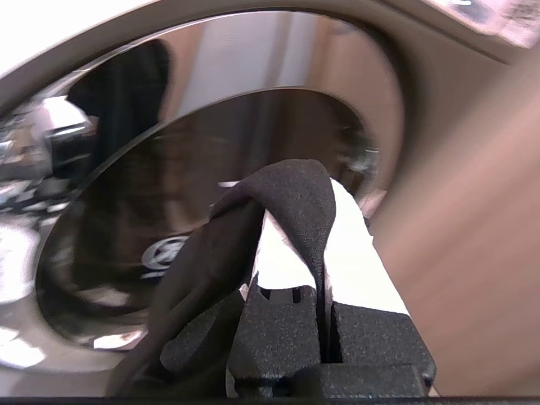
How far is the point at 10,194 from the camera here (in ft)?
0.827

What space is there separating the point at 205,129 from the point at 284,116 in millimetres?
78

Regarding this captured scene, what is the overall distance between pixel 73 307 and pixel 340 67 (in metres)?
0.347

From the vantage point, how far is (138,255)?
15.02 inches

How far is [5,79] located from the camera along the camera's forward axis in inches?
7.80

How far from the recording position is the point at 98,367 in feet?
1.602

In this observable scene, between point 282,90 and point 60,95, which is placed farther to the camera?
point 282,90

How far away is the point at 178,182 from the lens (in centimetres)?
33.0

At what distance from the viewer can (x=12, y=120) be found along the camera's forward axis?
0.218 meters

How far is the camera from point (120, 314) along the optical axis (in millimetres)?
436

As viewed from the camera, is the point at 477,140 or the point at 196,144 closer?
the point at 196,144

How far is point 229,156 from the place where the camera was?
0.338 m

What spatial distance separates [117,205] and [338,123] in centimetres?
22.7

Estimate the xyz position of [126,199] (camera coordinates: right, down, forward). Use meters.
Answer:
(-0.120, -0.003, 0.312)

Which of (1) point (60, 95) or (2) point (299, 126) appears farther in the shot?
(2) point (299, 126)

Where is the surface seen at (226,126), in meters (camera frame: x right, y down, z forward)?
(-0.036, -0.063, 0.306)

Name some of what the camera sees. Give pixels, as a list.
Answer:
- dark textured cloth garment (302, 199)

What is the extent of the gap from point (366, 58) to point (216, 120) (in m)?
0.143
